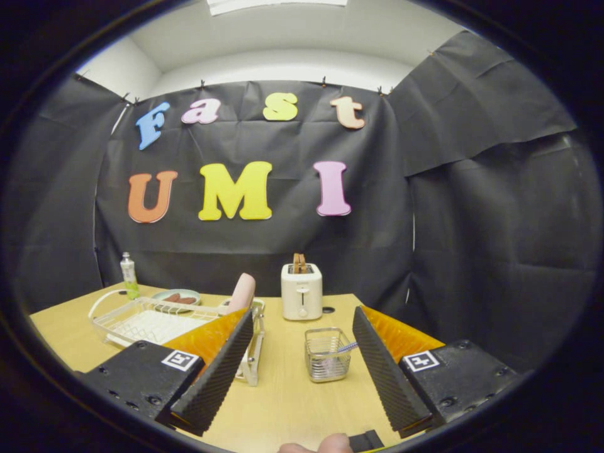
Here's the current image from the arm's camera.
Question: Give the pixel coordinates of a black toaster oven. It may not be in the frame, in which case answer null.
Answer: null

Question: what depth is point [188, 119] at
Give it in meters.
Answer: 0.794

